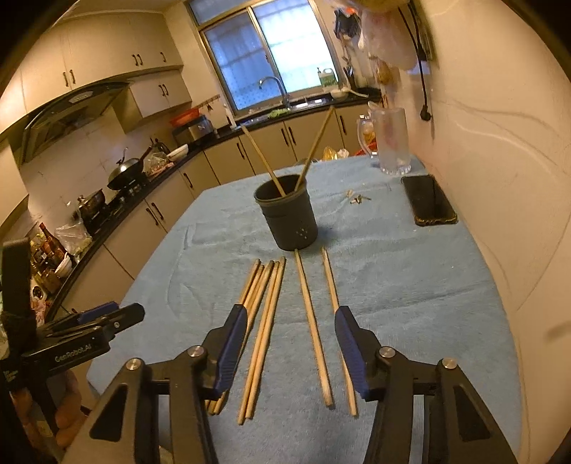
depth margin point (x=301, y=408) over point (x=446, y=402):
12.9 cm.
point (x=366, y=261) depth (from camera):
28.8 cm.
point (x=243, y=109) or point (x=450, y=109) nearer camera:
Point (x=450, y=109).
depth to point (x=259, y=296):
29.6 cm.
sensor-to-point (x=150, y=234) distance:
109.4 cm.
